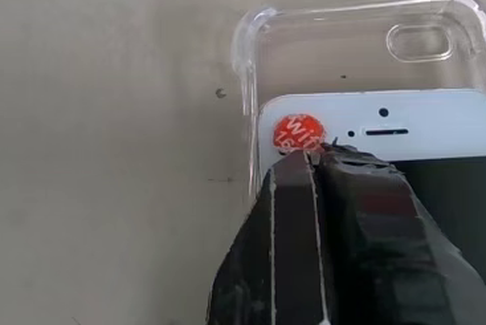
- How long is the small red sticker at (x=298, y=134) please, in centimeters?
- About 1.0 cm.
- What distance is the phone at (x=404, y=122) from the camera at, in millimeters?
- The camera is 103 mm from the phone at (x=404, y=122).
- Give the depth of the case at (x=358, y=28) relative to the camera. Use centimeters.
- The camera is 11.4 cm from the case at (x=358, y=28).
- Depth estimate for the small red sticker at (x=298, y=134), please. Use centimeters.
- Maybe 10.1 cm.
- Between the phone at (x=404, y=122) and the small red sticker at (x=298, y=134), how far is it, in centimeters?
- Around 2.1 cm.
